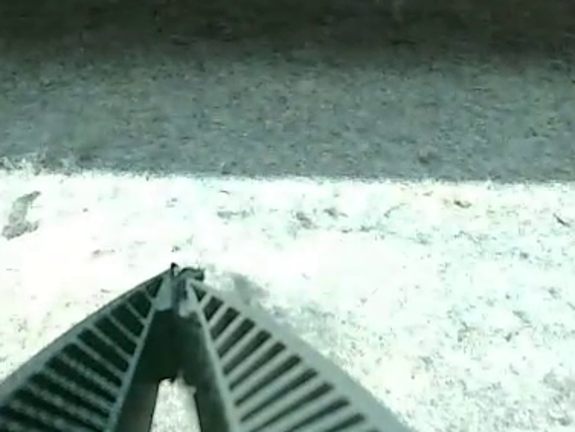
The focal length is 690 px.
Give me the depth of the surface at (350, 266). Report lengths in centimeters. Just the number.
28

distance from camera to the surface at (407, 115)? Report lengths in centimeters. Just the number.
36

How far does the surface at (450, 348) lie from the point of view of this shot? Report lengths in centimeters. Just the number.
26

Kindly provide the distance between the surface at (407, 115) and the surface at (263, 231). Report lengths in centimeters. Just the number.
12

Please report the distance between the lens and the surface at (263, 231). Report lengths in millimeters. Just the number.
288

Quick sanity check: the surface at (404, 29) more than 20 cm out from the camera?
yes

